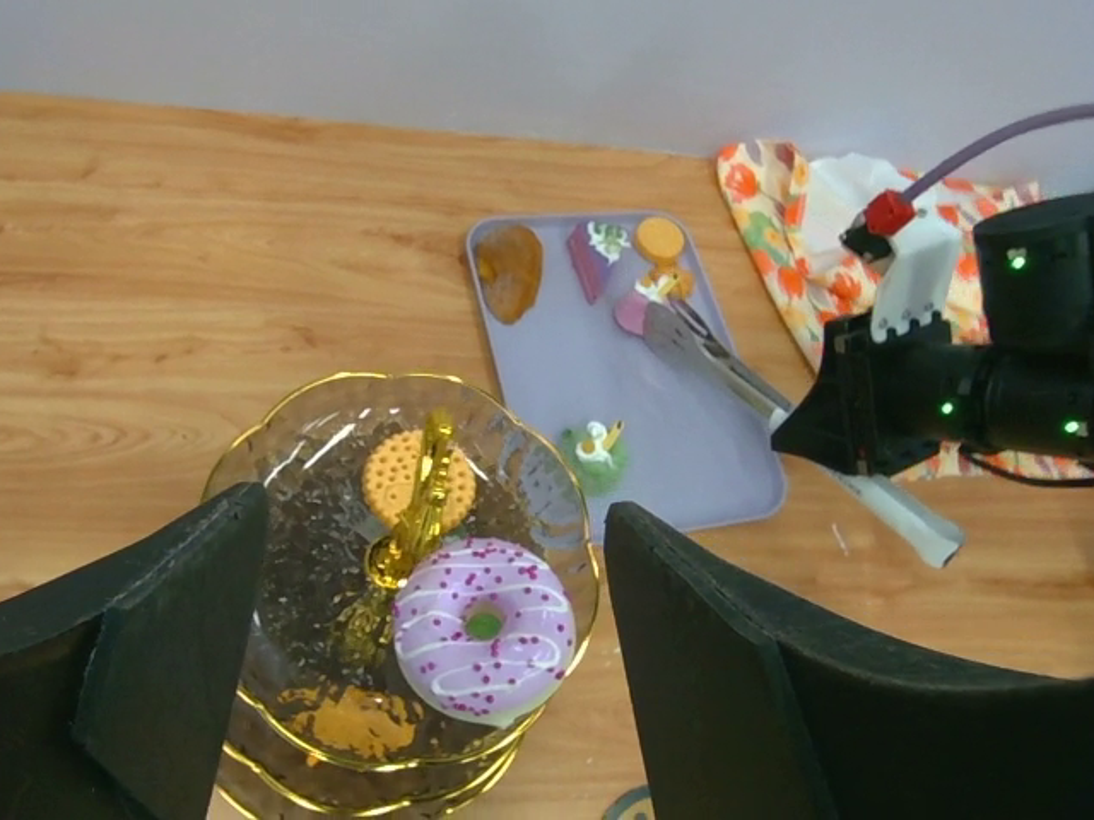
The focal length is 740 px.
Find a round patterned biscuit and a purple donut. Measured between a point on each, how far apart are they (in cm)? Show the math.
Round patterned biscuit: pixel (392, 465), depth ≈ 31.2 cm
Purple donut: pixel (482, 607), depth ≈ 27.0 cm
Difference in the image plane ≈ 6.1 cm
Depth difference = 31.2 - 27.0 = 4.2 cm
Straight-line distance = √(difference in the image plane² + depth difference²) = √(6.1² + 4.2²) = 7.4 cm
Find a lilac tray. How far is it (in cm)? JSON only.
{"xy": [578, 371], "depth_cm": 62.4}
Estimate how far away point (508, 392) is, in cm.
60.5
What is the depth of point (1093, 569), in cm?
62.8
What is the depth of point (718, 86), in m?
0.682
